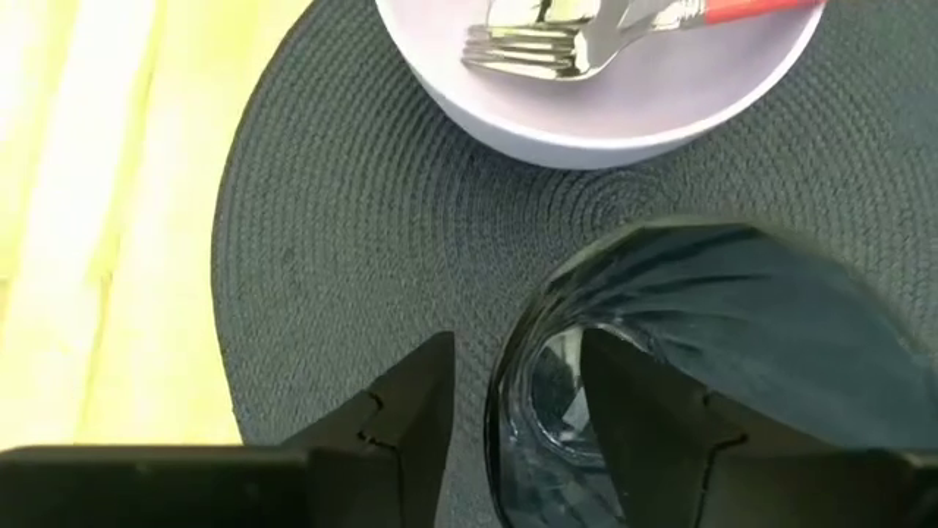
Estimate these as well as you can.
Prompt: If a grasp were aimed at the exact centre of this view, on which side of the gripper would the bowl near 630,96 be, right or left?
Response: right

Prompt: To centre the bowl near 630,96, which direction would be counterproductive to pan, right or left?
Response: left

